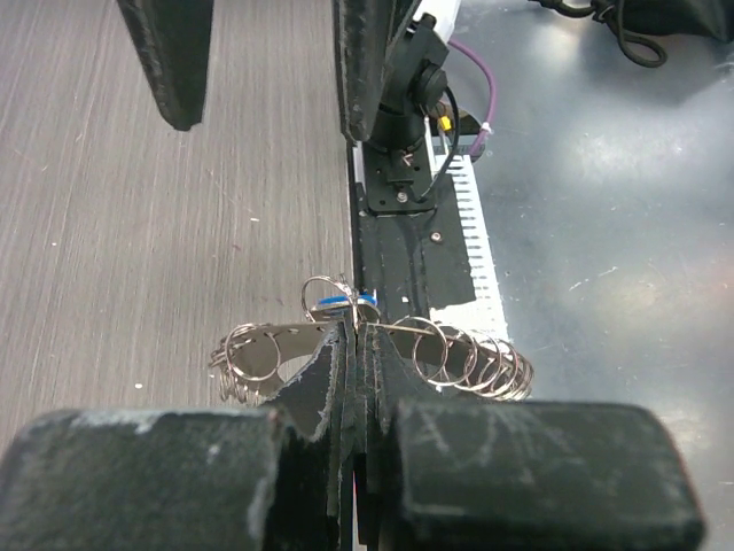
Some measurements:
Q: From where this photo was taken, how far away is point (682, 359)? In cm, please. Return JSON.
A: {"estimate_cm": 41}
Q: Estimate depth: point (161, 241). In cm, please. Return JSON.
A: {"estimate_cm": 44}
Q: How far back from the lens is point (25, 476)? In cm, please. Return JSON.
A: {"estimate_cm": 3}
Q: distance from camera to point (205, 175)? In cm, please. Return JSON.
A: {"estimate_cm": 47}
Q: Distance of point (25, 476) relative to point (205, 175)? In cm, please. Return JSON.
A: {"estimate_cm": 48}
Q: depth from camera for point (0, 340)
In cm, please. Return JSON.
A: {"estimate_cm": 39}
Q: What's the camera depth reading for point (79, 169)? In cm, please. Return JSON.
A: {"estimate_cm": 47}
